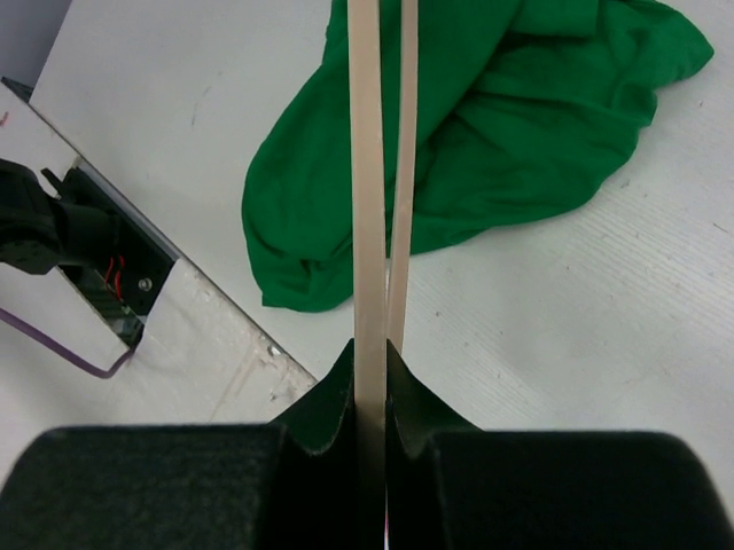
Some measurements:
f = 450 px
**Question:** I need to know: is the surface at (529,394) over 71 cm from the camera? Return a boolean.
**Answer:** False

